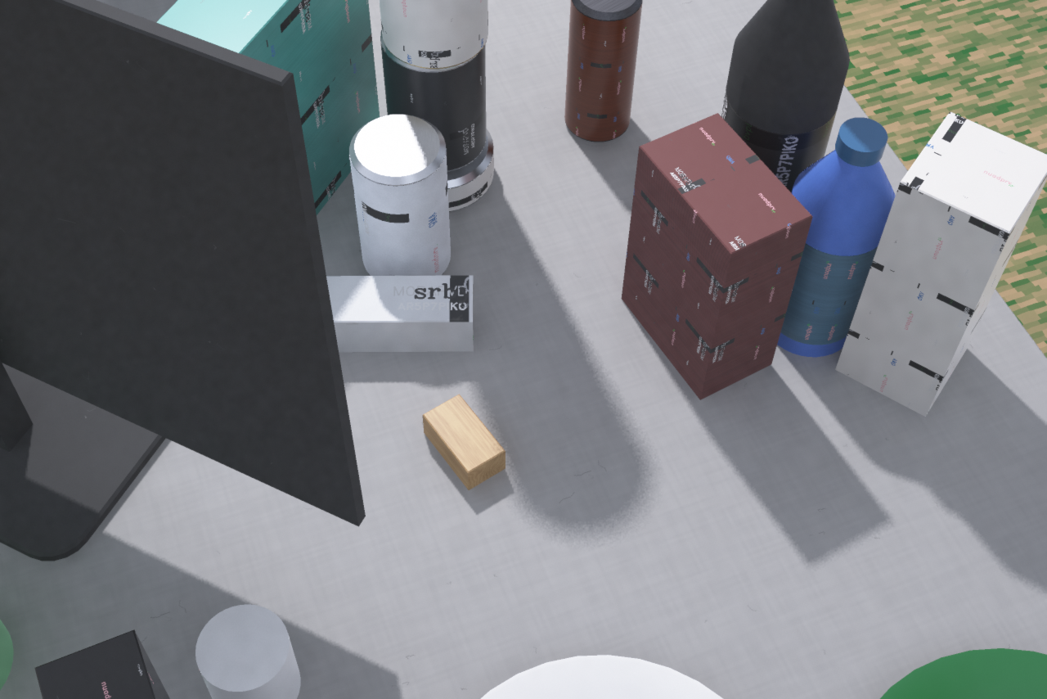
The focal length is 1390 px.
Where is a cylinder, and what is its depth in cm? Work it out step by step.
Location: (247, 656)
Edges: (195, 651), (293, 651)
Size in the image = 293 - 195 = 98 px
Actual size: about 5.6 cm
Depth = focal length * actual size / size in the image = 1390 * 5.6 / 98 = 79.4 cm
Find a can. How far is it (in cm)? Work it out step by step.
Location: (402, 196)
Edges: (396, 114), (403, 275)
Size in the image = sqrt((403 - 396)^2 + (275 - 114)^2) = 161 px
Actual size: about 11.7 cm
Depth = focal length * actual size / size in the image = 1390 * 11.7 / 161 = 101.0 cm
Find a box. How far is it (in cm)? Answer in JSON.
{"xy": [712, 254], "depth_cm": 86.4}
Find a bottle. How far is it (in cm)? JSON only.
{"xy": [838, 238], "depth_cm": 89.0}
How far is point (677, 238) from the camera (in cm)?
89.8
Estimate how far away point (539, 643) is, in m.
0.86
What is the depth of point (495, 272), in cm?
103.7
